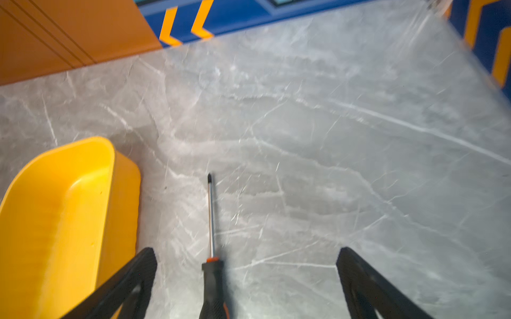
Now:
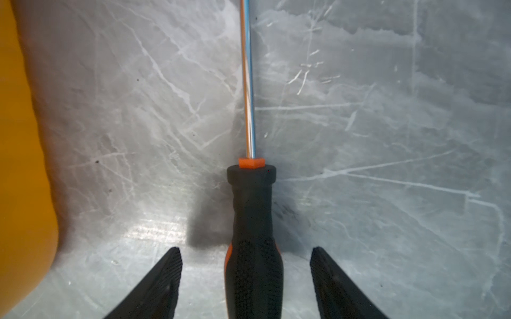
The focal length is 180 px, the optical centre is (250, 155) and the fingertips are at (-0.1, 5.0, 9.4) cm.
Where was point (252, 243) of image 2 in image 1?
[210, 303]
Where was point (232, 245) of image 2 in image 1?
[202, 304]
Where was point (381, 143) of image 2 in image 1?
[278, 242]
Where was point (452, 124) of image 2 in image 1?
[312, 227]
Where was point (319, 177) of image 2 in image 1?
[250, 265]
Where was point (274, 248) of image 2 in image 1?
[222, 308]
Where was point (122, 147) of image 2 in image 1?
[163, 260]
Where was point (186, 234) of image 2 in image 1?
[186, 307]
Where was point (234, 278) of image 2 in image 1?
out of view
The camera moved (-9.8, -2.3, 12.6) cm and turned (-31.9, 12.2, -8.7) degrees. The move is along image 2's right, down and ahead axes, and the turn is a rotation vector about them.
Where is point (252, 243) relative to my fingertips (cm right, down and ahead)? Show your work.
In image 1: (210, 303)
Lens distortion: small
Without the rotation = (210, 303) rotated by (31.9, -12.2, 8.7) degrees = (169, 175)
Disparity in x = 169 - 252 = -83 px
Pixels from centre = 169 - 250 = -81 px
Depth = (focal length * move right - pixels from centre * move ahead) / disparity = (180 * (-9.8) - (-81) * 12.6) / (-83) = (-1764 - (-1020.6)) / (-83) = -743.4 / (-83) = 9.0 cm
Right of the camera ~ 0.1 cm
Down from the camera ~ 4.1 cm
From the fingertips = (right, down, depth) - fingertips = (0.1, 4.1, 9.0) - (-0.1, 5.0, 9.4) = (0.2, -0.9, -0.4) cm
Would the fingertips close on that exact spot? maybe
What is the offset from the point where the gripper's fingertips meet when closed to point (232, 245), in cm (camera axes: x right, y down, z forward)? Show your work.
In image 1: (202, 304)
Lens distortion: small
Without the rotation = (202, 304) rotated by (31.9, -12.2, 8.7) degrees = (161, 175)
Disparity in x = 161 - 232 = -71 px
Pixels from centre = 161 - 250 = -89 px
Depth = (focal length * move right - pixels from centre * move ahead) / disparity = (180 * (-9.8) - (-89) * 12.6) / (-71) = (-1764 - (-1121.4)) / (-71) = -642.6 / (-71) = 9.1 cm
Right of the camera ~ -0.9 cm
Down from the camera ~ 4.3 cm
From the fingertips = (right, down, depth) - fingertips = (-0.9, 4.3, 9.1) - (-0.1, 5.0, 9.4) = (-0.8, -0.7, -0.3) cm
Would the fingertips close on that exact spot? yes
